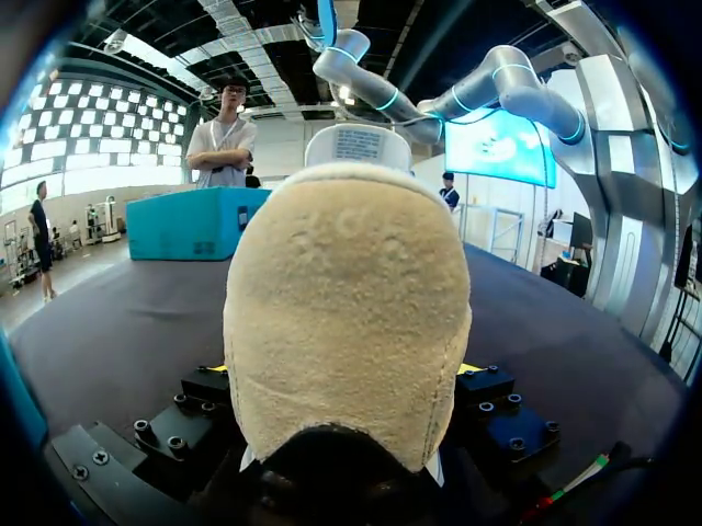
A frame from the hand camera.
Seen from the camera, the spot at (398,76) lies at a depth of 4.07 m.
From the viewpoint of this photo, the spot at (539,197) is 2.20 m away.
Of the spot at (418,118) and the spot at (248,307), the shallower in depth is the spot at (248,307).
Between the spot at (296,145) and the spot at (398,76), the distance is 3.53 m.
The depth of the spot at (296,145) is 6.06 m.
